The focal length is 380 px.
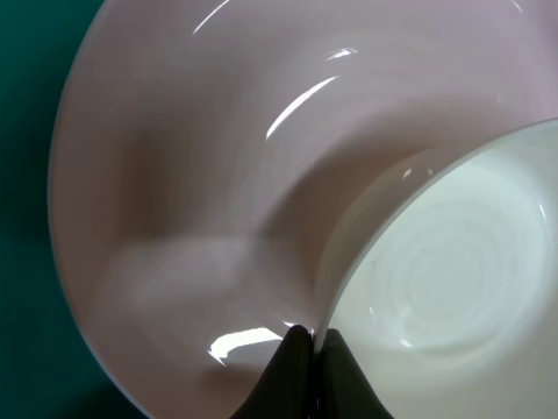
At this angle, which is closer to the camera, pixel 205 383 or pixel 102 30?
pixel 102 30

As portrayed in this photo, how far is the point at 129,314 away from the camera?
0.115 meters

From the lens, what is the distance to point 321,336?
0.084 m

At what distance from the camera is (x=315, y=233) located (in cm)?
12.7

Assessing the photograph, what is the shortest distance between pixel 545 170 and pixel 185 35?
0.113 meters

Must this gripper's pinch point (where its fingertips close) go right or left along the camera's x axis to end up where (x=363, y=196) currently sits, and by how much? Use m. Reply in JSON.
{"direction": "right", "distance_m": 0.021}

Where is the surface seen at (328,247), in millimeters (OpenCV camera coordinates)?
(17, 13, 128)

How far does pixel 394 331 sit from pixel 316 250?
4.1 centimetres

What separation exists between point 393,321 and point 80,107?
11.5 cm

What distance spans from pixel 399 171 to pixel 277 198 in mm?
42

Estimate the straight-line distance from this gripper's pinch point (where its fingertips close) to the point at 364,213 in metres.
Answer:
0.047

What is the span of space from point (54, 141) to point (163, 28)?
4.4 centimetres

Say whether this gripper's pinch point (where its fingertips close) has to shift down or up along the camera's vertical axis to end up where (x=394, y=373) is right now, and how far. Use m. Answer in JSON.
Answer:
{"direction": "down", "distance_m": 0.026}

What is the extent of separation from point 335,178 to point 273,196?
0.021 m

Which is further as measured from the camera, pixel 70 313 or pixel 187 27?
pixel 70 313

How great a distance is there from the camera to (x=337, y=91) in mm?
118

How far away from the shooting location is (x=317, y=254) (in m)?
0.129

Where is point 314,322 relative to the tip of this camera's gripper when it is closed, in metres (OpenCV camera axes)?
(0.005, 0.006, 0.039)

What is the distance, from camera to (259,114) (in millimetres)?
115

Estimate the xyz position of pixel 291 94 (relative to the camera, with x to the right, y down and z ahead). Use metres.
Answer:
(0.004, -0.035, 0.115)

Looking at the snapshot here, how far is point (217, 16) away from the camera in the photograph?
10.3 cm

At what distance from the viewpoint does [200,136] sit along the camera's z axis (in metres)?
0.112

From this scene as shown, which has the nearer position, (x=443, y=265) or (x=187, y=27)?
(x=187, y=27)

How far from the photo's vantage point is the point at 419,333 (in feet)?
0.439

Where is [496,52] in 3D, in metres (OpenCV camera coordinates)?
(0.075, -0.054, 0.122)
